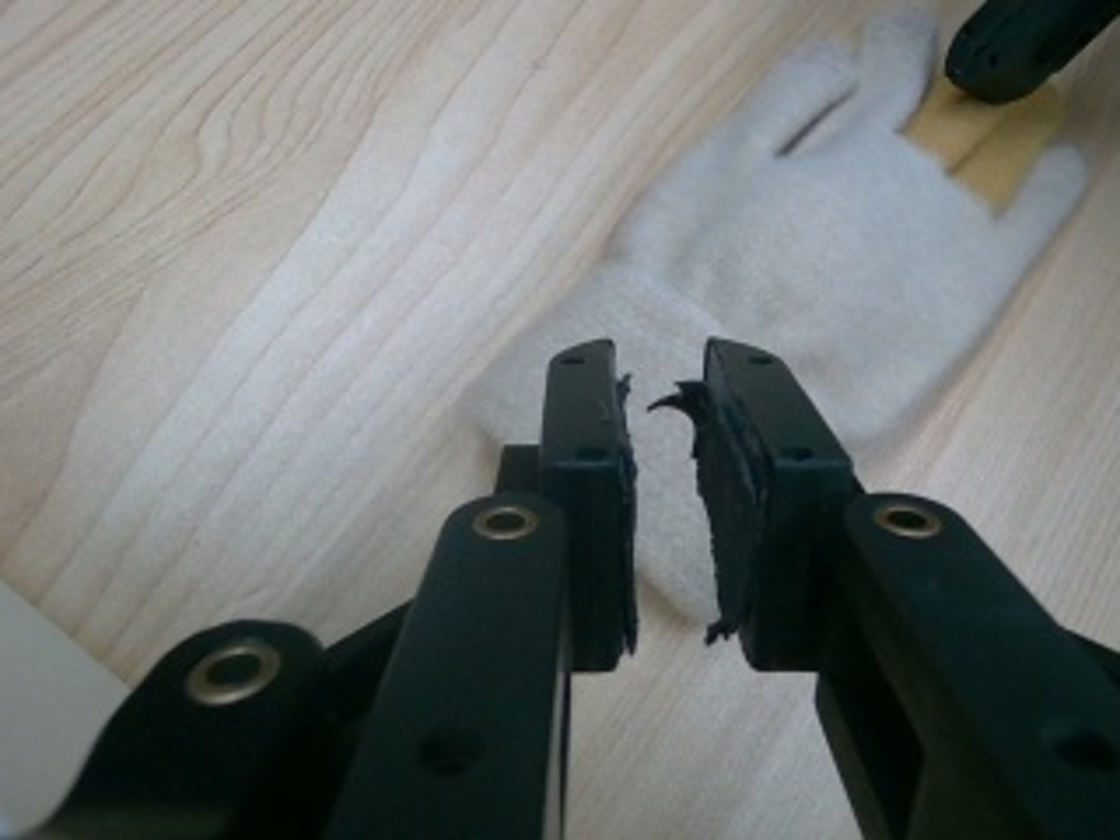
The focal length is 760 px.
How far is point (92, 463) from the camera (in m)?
0.162
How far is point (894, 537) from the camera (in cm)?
7.2
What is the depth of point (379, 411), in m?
0.175
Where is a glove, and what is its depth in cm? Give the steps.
Location: (813, 264)
Edge pixels: (658, 179), (916, 415)
Span in the image = √((916 − 658)² + (415 − 179)²) = 350 px
Physical span ≈ 9.3 cm
Distance from the camera = focal length × physical span ÷ span in the image = 760 × 9.3 ÷ 350 = 20.2 cm
